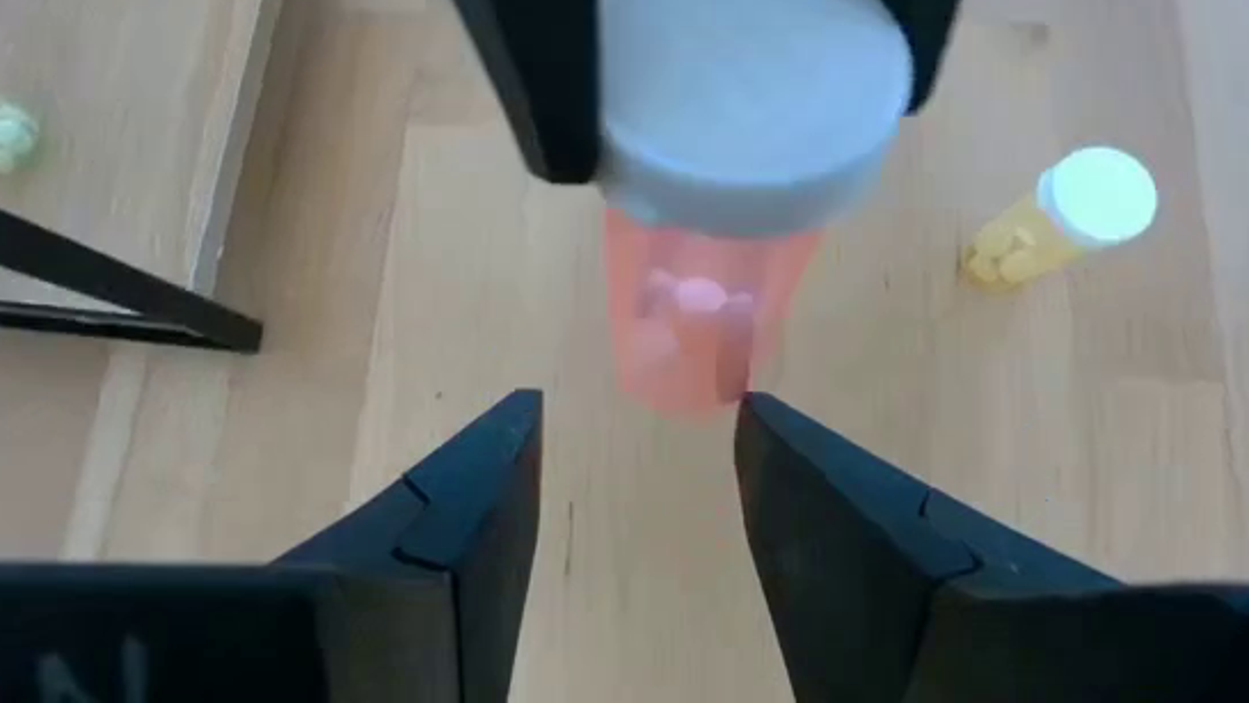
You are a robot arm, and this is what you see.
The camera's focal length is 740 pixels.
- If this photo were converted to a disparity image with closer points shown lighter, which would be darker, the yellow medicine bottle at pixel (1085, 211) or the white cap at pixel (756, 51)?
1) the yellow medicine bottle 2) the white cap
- 1
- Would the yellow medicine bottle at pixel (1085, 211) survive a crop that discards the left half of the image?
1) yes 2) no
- 1
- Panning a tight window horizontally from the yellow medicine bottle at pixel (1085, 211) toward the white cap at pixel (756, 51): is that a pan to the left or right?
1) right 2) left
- 2
